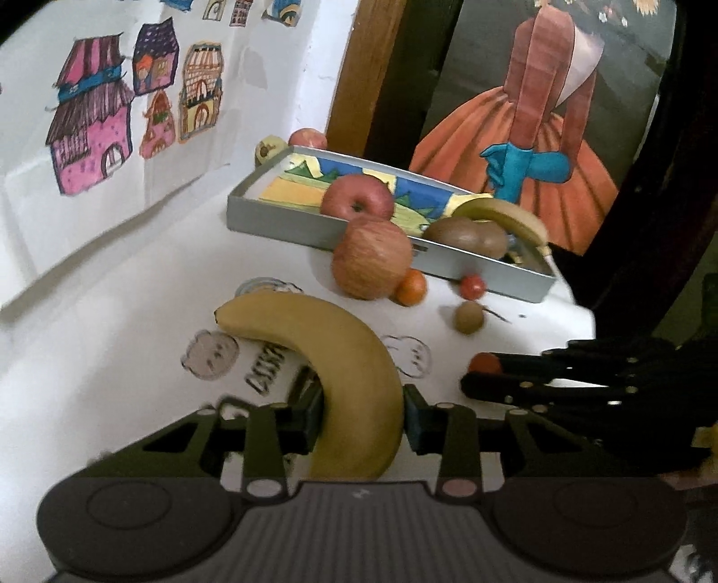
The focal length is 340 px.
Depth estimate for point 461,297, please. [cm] 31.6 cm.
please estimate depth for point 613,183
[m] 0.693 m.
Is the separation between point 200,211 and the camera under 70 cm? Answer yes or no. Yes.
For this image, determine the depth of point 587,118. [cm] 60.4 cm.
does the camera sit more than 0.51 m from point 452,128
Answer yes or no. Yes.
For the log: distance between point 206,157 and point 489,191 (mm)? 710 mm.
